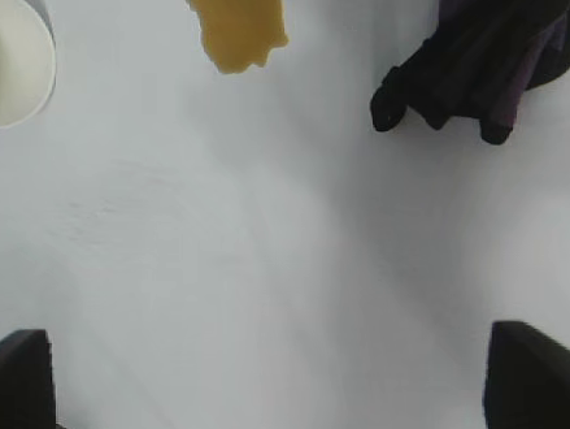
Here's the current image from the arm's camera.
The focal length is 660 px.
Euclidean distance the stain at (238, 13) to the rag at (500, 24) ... 15 centimetres.
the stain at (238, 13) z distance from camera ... 34 centimetres.
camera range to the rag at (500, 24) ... 24 centimetres.
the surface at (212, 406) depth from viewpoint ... 40 centimetres.
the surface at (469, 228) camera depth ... 29 centimetres.
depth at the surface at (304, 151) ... 33 centimetres.
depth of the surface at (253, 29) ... 34 centimetres.
